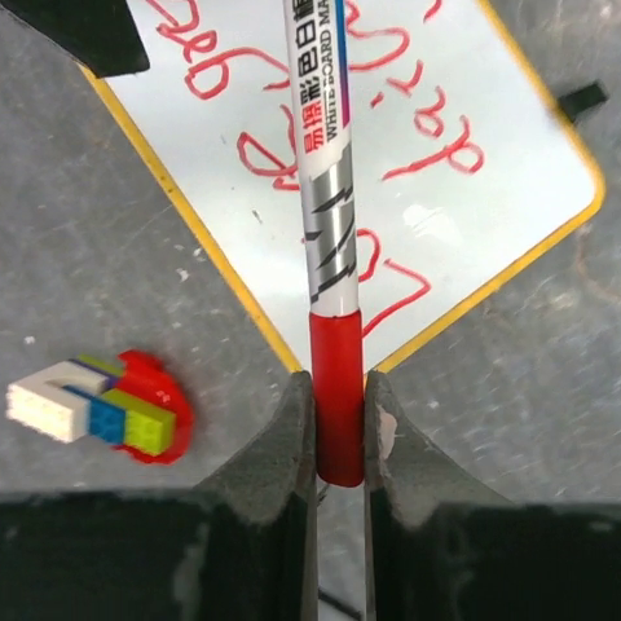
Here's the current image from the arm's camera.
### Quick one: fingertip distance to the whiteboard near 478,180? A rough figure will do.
19 centimeters

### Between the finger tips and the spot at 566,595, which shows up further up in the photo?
the finger tips

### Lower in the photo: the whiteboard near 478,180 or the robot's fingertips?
the robot's fingertips

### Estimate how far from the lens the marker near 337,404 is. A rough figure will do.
12 centimeters

